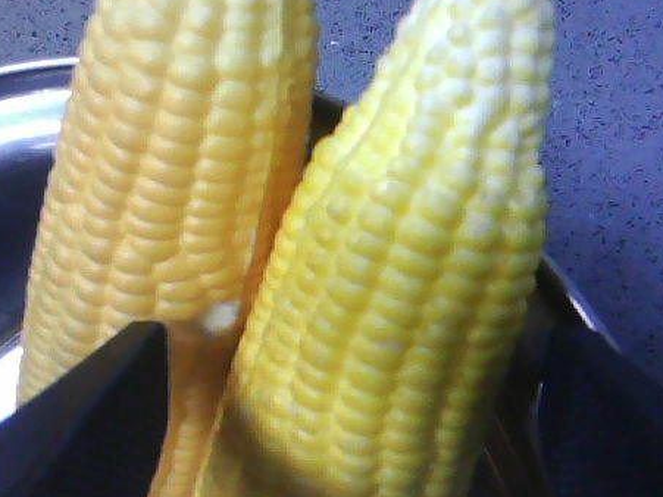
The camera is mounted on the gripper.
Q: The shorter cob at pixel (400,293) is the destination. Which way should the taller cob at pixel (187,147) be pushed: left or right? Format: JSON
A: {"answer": "right"}
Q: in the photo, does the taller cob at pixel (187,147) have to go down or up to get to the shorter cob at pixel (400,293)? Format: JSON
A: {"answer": "down"}
